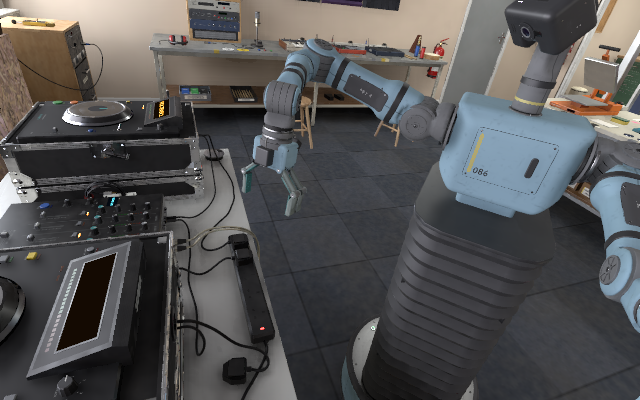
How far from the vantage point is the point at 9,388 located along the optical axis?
424 millimetres

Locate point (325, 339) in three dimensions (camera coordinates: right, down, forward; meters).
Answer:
(0.026, 0.669, 1.638)

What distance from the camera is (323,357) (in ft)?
5.12

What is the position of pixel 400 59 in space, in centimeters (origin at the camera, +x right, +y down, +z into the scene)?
(90.6, -158.1, 384.4)

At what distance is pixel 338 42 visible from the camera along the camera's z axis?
418.5 centimetres

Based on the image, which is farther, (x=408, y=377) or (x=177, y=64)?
(x=177, y=64)

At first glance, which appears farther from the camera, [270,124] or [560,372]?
[560,372]

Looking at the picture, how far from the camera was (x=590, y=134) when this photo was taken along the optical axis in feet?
2.25

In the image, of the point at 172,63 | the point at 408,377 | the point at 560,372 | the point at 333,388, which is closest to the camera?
the point at 408,377

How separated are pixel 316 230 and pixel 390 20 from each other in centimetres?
327.3

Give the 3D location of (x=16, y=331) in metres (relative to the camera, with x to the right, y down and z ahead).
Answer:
(-0.432, 0.187, 0.487)

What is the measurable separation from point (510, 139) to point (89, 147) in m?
1.13

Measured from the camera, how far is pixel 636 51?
2.69 m

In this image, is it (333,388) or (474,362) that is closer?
(474,362)

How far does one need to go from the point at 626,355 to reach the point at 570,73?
4.47m

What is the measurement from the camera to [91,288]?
0.53m

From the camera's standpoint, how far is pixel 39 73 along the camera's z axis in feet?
8.46

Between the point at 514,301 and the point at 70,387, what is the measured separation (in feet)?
2.77

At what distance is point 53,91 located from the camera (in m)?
2.67

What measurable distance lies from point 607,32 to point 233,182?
7.06 m

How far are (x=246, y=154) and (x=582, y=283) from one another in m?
2.73

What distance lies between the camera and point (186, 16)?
3570 mm

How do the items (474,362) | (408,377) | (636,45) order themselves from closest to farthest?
(474,362) < (408,377) < (636,45)
